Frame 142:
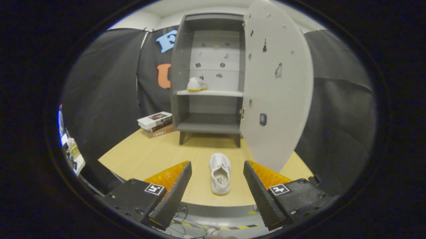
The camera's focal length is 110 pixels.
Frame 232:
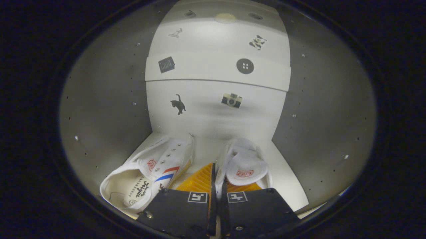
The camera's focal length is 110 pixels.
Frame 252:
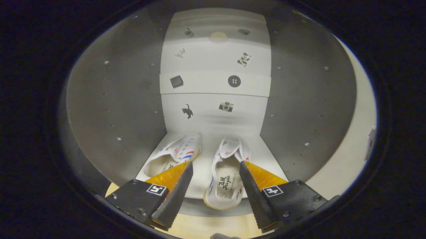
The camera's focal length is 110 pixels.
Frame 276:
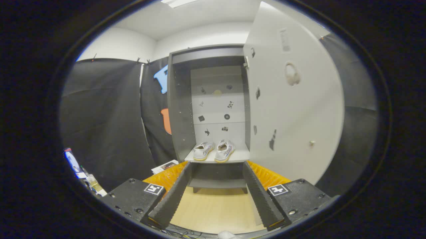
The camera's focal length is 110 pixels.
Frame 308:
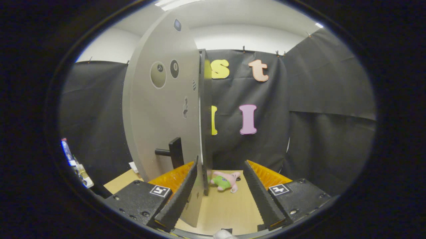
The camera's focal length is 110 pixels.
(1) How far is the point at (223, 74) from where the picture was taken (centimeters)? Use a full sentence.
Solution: In this image, the depth of the point at (223, 74) is roughly 78.4 centimetres.
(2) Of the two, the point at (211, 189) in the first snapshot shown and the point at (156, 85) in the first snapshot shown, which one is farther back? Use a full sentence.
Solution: Between the point at (211, 189) in the first snapshot shown and the point at (156, 85) in the first snapshot shown, the object deeper in the scene is the point at (156, 85) in the first snapshot shown.
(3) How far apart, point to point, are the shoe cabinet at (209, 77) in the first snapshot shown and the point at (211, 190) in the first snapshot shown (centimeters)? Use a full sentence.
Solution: The distance separating the shoe cabinet at (209, 77) in the first snapshot shown and the point at (211, 190) in the first snapshot shown is roughly 73.7 centimetres.
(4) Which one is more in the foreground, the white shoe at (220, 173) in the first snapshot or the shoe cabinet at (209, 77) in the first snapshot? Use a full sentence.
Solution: Comparing the white shoe at (220, 173) in the first snapshot with the shoe cabinet at (209, 77) in the first snapshot, the nearer to the camera is the white shoe.
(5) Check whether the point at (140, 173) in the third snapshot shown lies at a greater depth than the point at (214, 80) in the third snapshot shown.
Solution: No
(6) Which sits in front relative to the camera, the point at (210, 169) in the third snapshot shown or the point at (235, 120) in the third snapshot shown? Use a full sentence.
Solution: Depth-wise, of the point at (210, 169) in the third snapshot shown and the point at (235, 120) in the third snapshot shown, the nearer is the point at (210, 169) in the third snapshot shown.
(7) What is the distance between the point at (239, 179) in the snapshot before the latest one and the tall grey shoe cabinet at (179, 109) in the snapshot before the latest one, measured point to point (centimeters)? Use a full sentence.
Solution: From the point at (239, 179) in the snapshot before the latest one to the tall grey shoe cabinet at (179, 109) in the snapshot before the latest one it is 59.6 centimetres.
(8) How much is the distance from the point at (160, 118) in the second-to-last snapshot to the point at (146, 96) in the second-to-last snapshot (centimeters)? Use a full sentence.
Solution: Measured in 3D, the distance from the point at (160, 118) in the second-to-last snapshot to the point at (146, 96) in the second-to-last snapshot is 35.2 centimetres.
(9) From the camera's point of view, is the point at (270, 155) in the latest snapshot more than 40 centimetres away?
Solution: Yes
